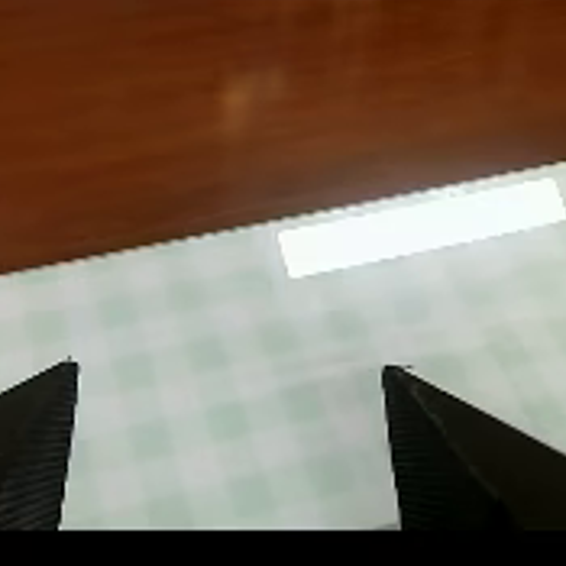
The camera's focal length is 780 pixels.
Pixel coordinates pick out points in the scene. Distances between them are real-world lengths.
Going straight from the point at (257, 276) to the point at (173, 244) covers 0.103 m.
Comparing the point at (257, 276) with the point at (431, 21), the object at greater depth is the point at (431, 21).
Looking at the point at (173, 244) and the point at (308, 101), what sits nearer the lens is the point at (173, 244).
